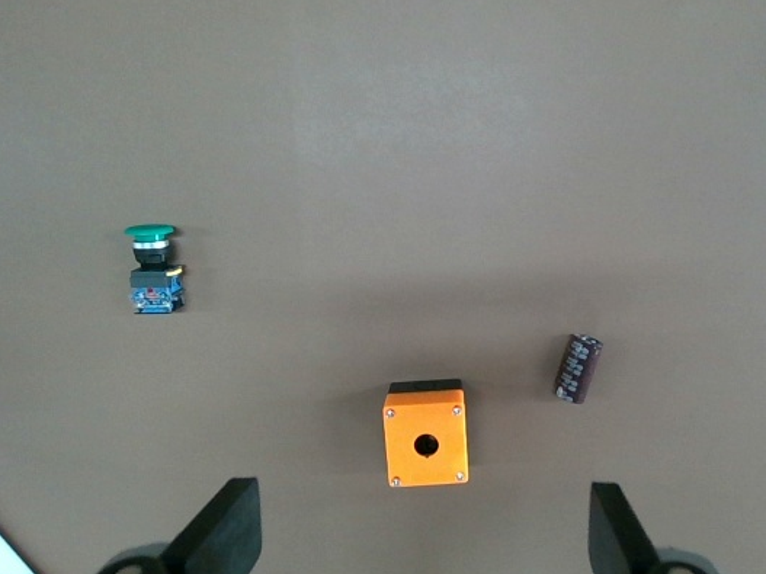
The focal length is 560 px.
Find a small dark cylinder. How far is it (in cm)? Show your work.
Pixel: (579, 368)
Edge pixels: (566, 399), (587, 336)
Size in pixels = sqrt((587 - 566)^2 + (399 - 336)^2) = 66 px
Real size ≈ 6.4 cm
Distance from the camera = focal length * real size / size in pixels = 560 * 6.4 / 66 = 54.3 cm
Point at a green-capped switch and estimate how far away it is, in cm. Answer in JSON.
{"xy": [150, 268], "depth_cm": 49.8}
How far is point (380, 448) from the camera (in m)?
0.567
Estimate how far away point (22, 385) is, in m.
0.539
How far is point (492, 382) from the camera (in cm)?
55.8
